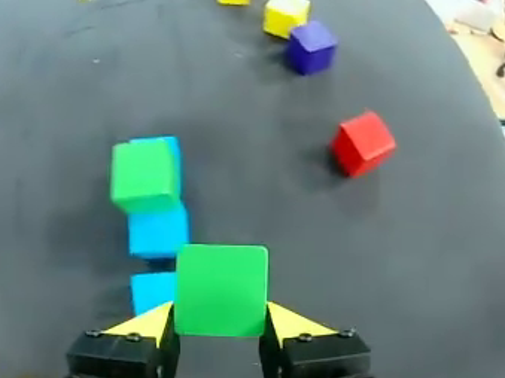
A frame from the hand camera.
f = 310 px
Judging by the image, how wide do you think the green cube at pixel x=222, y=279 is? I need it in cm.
Approx. 2.9 cm.
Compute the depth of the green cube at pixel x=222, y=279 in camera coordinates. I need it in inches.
Approx. 3.9 in.
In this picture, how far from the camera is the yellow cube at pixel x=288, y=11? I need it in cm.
Approx. 23.4 cm.
